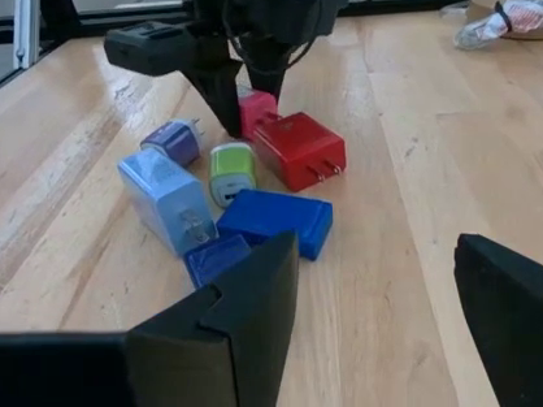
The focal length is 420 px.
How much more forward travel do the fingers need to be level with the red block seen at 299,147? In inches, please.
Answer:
7.1 in
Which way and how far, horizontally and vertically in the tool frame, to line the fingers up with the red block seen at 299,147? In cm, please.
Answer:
Left: 3.5 cm and down: 2.8 cm
